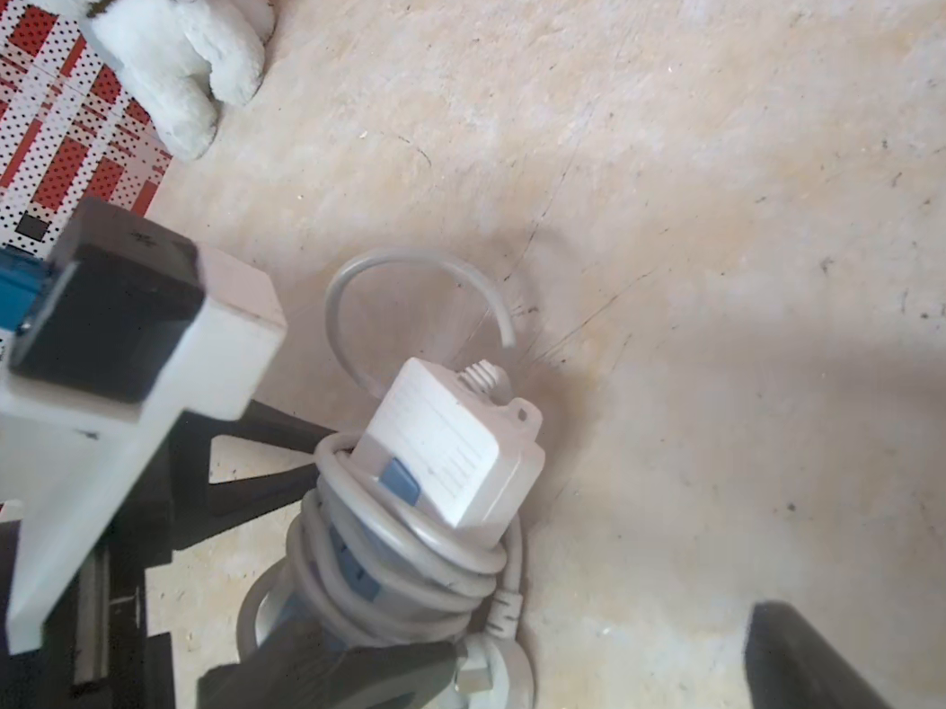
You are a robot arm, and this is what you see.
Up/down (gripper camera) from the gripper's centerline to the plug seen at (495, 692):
down
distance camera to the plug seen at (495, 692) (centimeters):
20.8
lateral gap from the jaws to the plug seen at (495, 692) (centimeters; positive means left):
1.3
